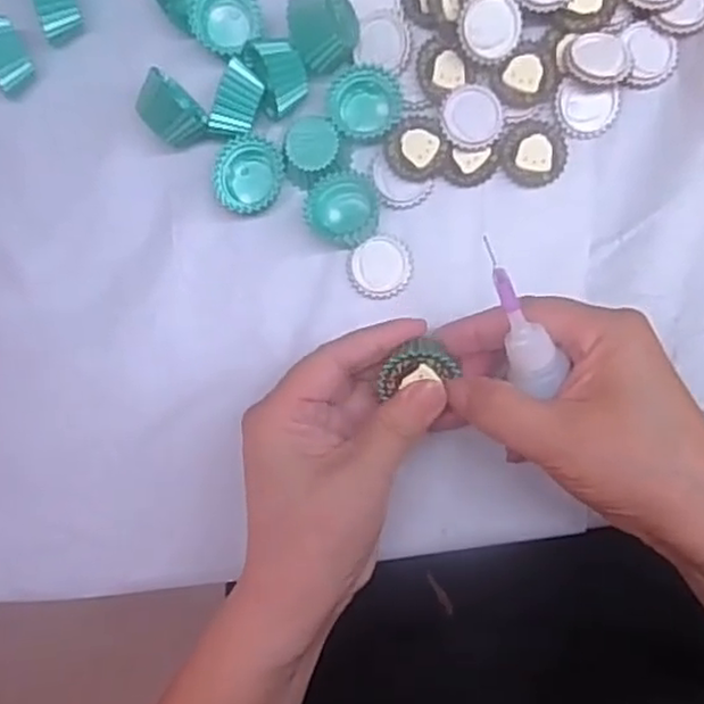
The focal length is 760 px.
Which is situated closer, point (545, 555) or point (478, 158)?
point (478, 158)

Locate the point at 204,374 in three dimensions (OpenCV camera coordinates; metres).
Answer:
(-0.069, 0.011, 0.358)

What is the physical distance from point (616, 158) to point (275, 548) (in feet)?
0.735

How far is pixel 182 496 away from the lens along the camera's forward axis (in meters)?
0.360

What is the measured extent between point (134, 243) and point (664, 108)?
244 millimetres

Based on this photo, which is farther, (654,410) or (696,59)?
(696,59)

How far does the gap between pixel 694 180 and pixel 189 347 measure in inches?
9.21

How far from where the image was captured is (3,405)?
1.180ft

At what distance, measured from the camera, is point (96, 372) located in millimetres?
358

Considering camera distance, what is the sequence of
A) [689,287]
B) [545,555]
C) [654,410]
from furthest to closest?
[545,555] → [689,287] → [654,410]

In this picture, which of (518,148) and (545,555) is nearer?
(518,148)

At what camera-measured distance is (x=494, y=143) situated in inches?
13.84

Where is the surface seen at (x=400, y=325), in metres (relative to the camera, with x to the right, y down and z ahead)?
(0.020, -0.010, 0.315)

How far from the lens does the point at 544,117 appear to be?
1.153 feet

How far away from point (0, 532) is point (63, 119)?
0.650 ft

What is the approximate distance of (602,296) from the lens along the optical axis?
34.5cm

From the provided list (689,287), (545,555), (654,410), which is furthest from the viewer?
(545,555)

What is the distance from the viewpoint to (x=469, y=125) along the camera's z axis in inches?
13.79

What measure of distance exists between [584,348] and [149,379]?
0.642ft

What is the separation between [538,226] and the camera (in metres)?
0.351

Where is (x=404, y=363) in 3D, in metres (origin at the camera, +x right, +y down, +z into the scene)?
(0.021, 0.005, 0.304)

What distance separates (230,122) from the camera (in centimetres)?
34.8

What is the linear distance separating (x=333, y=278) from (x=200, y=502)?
0.123 metres
